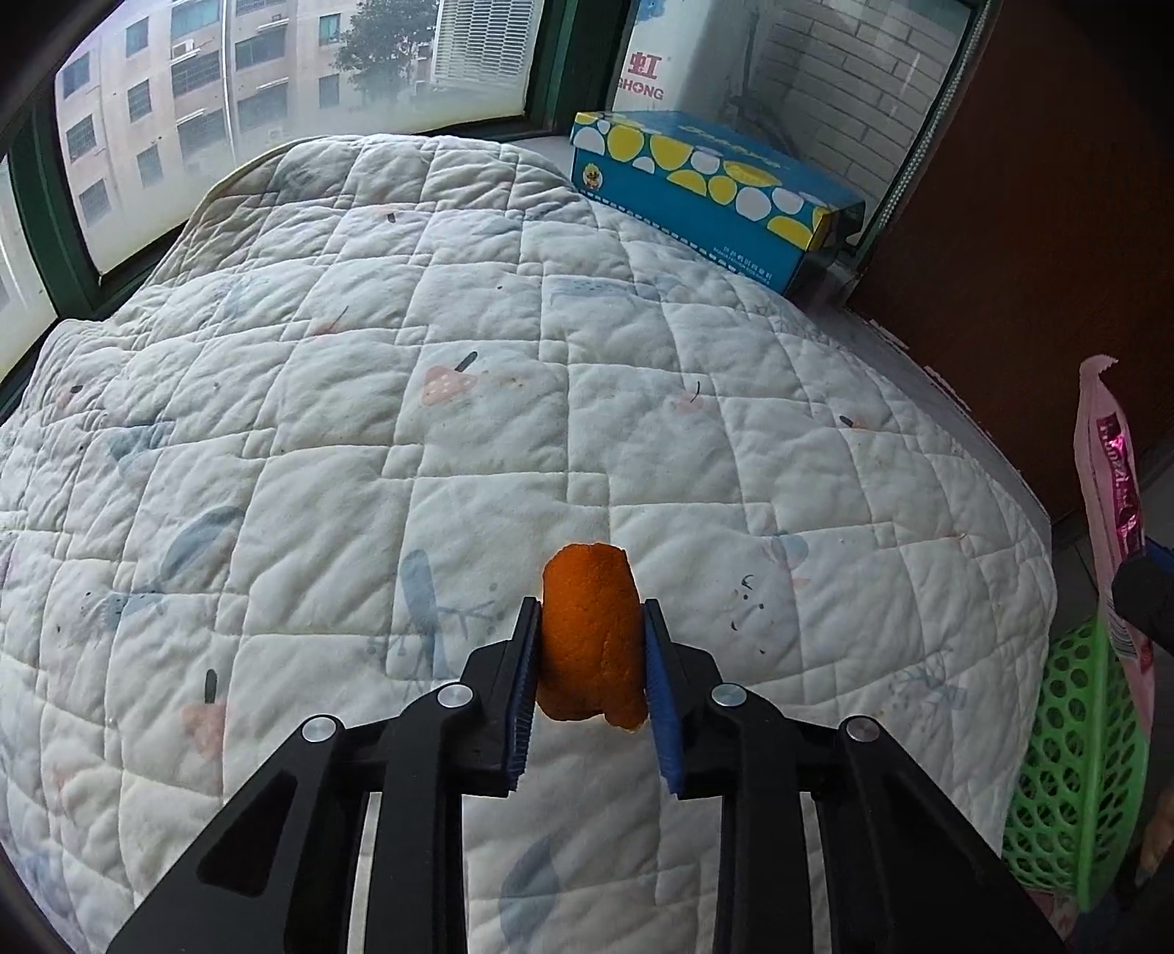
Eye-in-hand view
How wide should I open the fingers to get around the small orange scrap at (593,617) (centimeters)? 2.4 cm
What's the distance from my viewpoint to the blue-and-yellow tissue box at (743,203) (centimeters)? 24.6 cm
